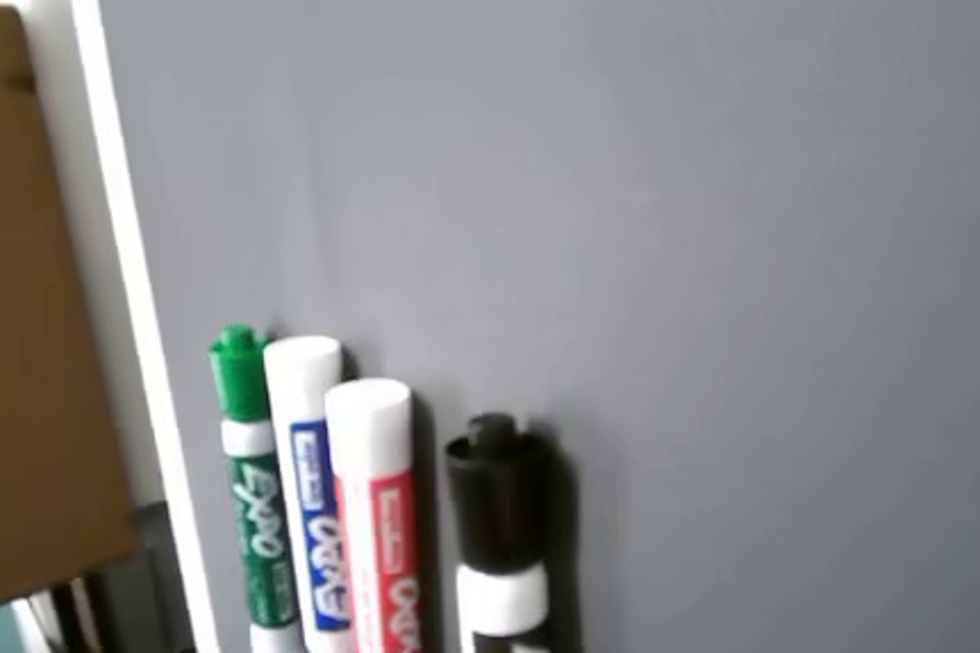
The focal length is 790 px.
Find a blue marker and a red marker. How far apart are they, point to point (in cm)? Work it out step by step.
Blue marker: pixel (305, 367), depth ≈ 19.3 cm
Red marker: pixel (364, 412), depth ≈ 16.9 cm
Gap in the image plane ≈ 2.2 cm
Depth gap = 19.3 − 16.9 = 2.4 cm
Straight-line distance = √(gap in the image plane² + depth gap²) = √(2.2² + 2.4²) = 3.3 cm
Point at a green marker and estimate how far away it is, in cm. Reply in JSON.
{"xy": [248, 442], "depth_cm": 24.3}
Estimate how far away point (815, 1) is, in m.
0.085
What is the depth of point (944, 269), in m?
0.081
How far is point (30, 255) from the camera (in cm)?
58.7
